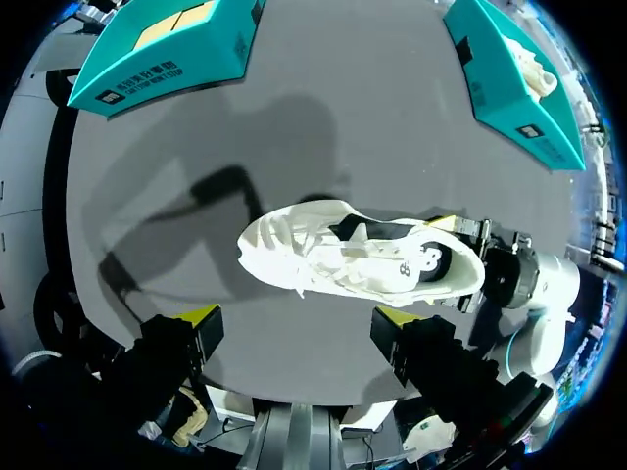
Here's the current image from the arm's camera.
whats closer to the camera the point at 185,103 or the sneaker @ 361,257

sneaker @ 361,257

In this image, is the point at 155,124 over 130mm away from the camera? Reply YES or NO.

YES

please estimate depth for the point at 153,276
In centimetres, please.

30.5

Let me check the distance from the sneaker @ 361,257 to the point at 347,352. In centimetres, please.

22.1

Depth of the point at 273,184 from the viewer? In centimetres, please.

27.0

